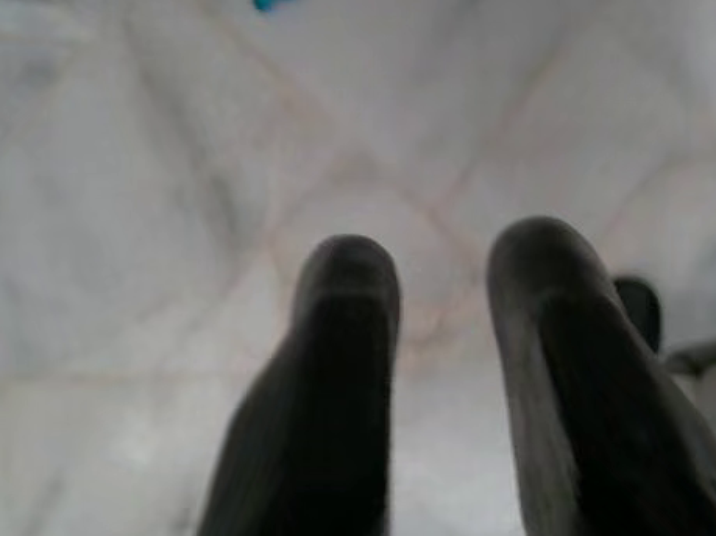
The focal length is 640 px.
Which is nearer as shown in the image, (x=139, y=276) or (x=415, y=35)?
(x=415, y=35)

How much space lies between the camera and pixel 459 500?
679mm

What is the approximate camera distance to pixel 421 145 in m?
0.648

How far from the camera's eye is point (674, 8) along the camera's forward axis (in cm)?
58.6

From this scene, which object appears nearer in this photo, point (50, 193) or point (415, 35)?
point (415, 35)

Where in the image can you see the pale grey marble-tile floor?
(86, 172)

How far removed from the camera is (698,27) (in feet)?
1.916

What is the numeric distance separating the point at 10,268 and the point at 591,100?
2.181 ft

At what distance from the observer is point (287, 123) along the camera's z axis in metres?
0.670

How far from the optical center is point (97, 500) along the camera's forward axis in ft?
2.524

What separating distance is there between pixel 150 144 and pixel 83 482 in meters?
0.396

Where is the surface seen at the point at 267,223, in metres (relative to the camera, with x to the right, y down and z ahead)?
(-0.096, -0.048, 0.692)

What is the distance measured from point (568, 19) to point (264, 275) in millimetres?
407

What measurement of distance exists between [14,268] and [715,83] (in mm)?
775

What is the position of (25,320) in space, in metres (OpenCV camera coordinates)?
(-0.379, 0.059, 0.764)

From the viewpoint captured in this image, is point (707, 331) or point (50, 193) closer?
point (707, 331)

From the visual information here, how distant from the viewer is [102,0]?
698 mm

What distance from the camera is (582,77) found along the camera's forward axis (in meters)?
0.608
